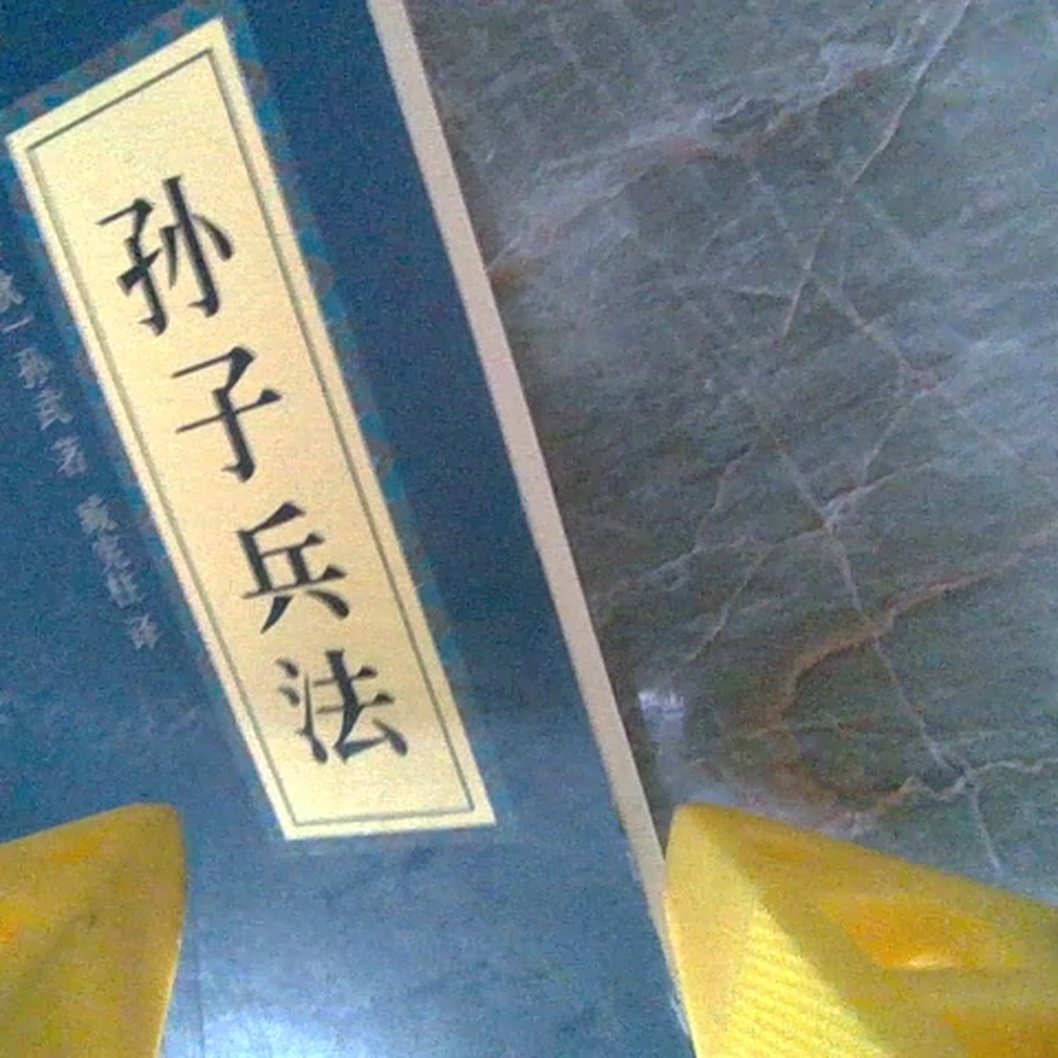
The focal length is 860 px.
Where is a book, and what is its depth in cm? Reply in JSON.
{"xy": [128, 474], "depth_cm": 11.6}
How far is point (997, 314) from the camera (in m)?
0.08
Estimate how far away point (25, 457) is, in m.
0.12
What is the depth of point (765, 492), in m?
0.09
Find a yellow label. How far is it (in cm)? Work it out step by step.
Location: (146, 175)
Edges: (112, 76), (376, 832)
Apparent size = sqrt((376 - 112)^2 + (832 - 76)^2) = 801 px
Actual size ≈ 10.2 cm
Distance from the camera = focal length * actual size / apparent size = 860 * 10.2 / 801 = 11.0 cm
